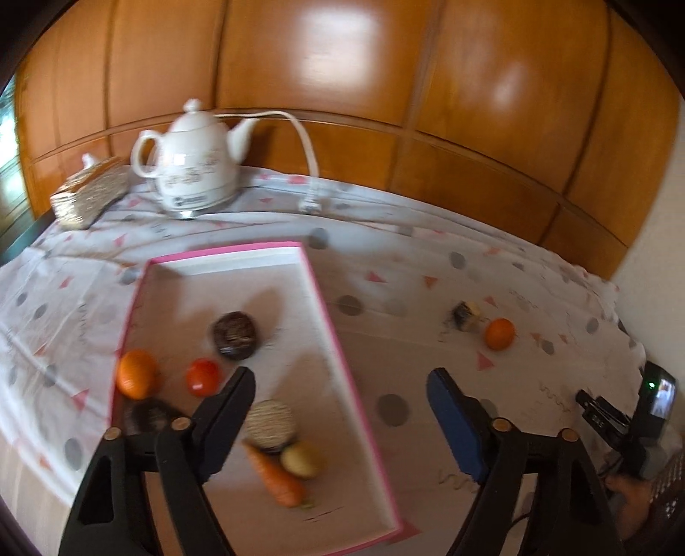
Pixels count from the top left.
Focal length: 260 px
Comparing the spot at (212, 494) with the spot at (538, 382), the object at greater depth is the spot at (538, 382).
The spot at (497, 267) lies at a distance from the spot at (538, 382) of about 0.21 m.
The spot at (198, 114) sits 0.29 m from the camera.
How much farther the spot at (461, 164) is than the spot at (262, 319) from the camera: 0.16 m.
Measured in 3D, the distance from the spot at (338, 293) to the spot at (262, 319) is 0.09 m.
